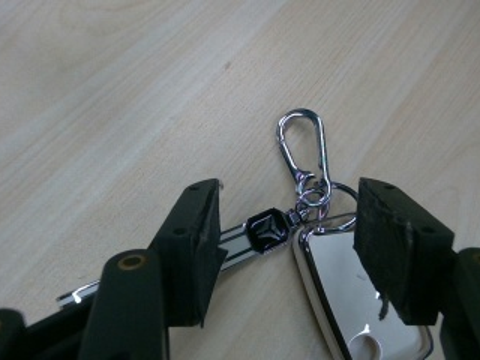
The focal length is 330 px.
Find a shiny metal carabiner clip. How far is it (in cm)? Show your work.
Pixel: (303, 176)
Edges: (297, 110), (309, 205)
Span in the image = sqrt((309 - 297)^2 + (205 - 110)^2) = 96 px
Real span ≈ 4.5 cm
Depth = focal length * real span / span in the image = 330 * 4.5 / 96 = 15.5 cm
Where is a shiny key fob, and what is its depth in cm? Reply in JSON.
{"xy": [362, 336], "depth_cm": 12.5}
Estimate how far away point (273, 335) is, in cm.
13.0
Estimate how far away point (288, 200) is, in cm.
14.4
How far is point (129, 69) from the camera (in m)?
0.148
